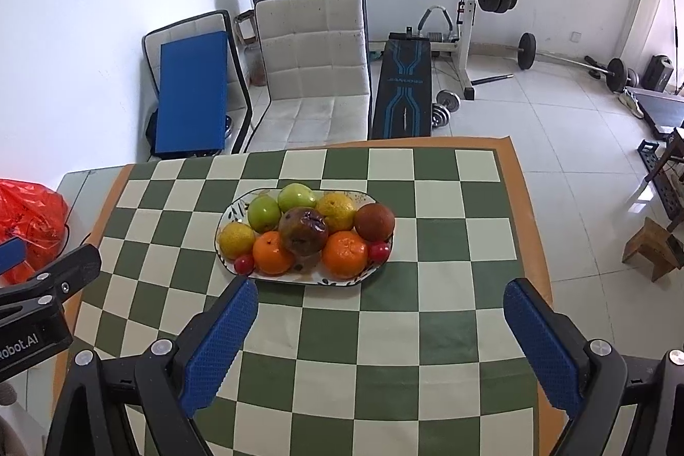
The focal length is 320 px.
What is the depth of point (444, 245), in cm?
46.9
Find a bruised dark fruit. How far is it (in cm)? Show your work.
Position in the image: (303, 228)
Endpoints: (297, 207), (309, 254)
Size in the image = sqrt((309 - 297)^2 + (254 - 207)^2) = 49 px
Real size: about 6.3 cm
Depth = focal length * real size / size in the image = 320 * 6.3 / 49 = 41.1 cm
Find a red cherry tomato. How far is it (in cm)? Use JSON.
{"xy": [380, 249], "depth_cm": 41.6}
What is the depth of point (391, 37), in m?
1.932
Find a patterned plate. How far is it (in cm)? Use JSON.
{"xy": [309, 272], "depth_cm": 43.6}
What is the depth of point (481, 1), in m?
1.558
